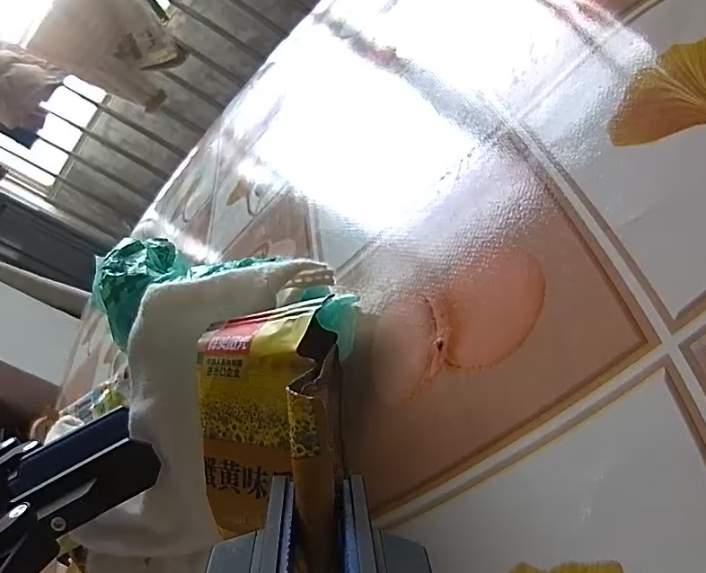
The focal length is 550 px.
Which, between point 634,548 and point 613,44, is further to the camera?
point 613,44

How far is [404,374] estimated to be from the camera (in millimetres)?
168

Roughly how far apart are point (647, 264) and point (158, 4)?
2415 millimetres

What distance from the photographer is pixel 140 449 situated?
166 mm

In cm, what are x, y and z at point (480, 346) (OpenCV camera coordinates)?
(3.6, 1.6, 15.1)

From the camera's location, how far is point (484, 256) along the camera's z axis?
16.8 cm

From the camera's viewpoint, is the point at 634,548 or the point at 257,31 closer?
the point at 634,548

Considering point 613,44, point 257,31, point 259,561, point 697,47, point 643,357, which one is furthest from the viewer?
point 257,31

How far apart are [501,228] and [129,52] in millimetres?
2307

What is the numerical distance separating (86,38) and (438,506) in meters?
2.368

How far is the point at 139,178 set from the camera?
2535mm

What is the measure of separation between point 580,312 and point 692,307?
3.1 centimetres

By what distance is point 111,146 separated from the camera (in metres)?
2.396

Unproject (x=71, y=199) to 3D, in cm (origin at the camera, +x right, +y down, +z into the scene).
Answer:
(-139.7, -47.2, 249.8)

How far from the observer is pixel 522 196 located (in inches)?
6.62

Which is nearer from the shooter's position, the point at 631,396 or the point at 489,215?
the point at 631,396

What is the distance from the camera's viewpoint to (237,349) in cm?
12.9

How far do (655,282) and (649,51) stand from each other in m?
0.090

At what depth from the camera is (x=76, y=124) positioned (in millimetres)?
2276

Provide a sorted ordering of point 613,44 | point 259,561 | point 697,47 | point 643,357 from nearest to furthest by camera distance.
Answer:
point 259,561 → point 643,357 → point 697,47 → point 613,44

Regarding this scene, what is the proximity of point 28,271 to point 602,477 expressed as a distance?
193.5 centimetres

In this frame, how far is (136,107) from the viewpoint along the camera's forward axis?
2.315 meters

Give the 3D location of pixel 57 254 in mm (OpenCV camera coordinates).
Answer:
(-1055, -142, 1781)
